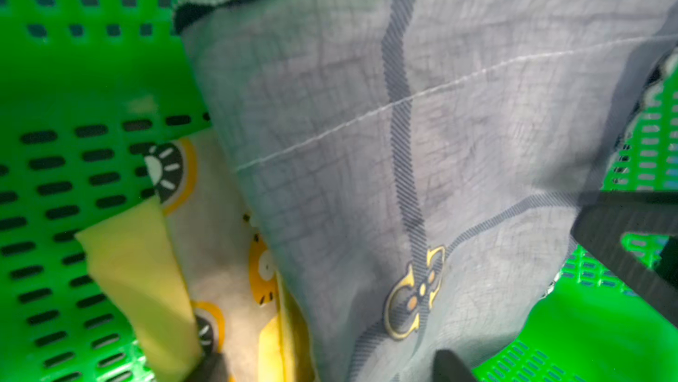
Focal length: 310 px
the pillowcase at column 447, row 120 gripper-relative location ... Right: 0.036 metres, then up: 0.055 metres, then forward: 0.032 metres
